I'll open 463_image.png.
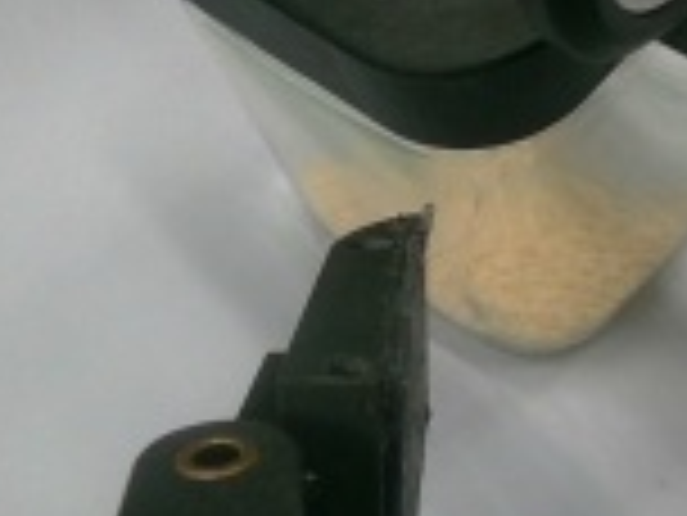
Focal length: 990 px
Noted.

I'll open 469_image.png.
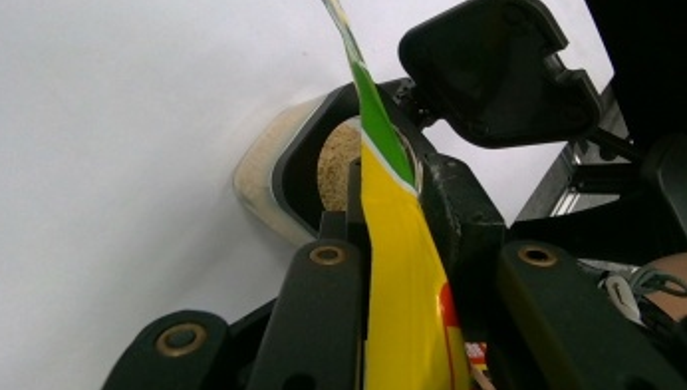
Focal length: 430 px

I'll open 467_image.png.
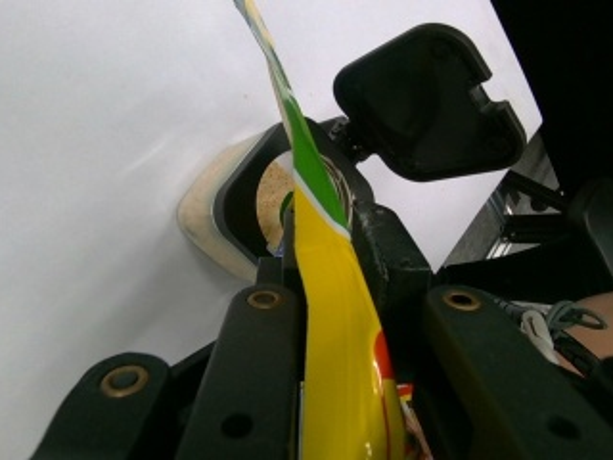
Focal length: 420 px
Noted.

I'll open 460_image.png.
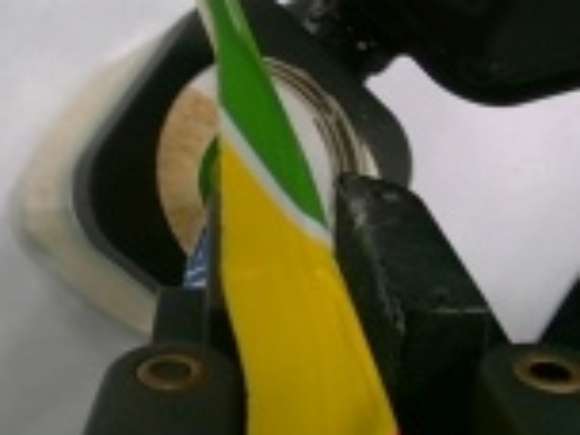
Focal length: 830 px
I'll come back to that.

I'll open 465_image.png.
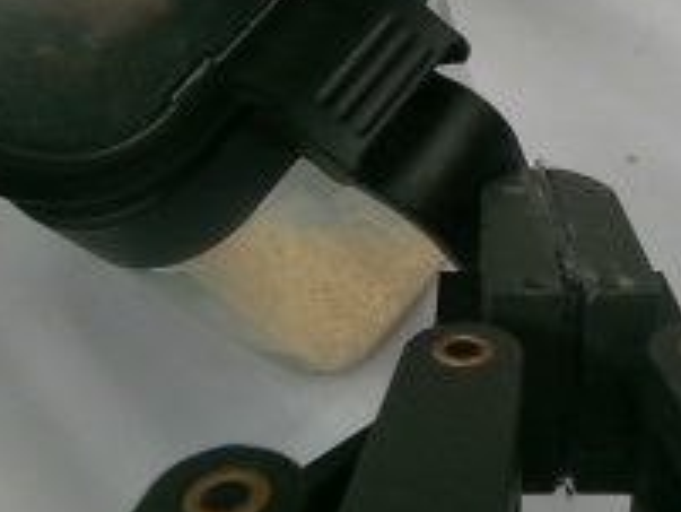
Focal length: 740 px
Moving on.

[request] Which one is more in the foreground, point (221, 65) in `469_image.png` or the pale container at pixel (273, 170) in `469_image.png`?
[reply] pale container at pixel (273, 170) in `469_image.png`
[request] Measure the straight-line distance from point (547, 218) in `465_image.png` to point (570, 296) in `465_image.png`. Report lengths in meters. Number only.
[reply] 0.016
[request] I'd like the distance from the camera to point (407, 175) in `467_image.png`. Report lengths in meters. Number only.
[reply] 0.221
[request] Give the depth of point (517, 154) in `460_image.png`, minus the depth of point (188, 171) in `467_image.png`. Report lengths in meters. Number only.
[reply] 0.095
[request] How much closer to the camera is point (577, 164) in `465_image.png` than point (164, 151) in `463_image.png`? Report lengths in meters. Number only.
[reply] 0.056
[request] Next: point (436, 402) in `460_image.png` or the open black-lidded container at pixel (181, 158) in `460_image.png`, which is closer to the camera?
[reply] point (436, 402) in `460_image.png`
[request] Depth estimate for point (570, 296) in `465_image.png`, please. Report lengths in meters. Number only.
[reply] 0.075
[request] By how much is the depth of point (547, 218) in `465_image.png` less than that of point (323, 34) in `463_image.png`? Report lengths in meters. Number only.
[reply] 0.021
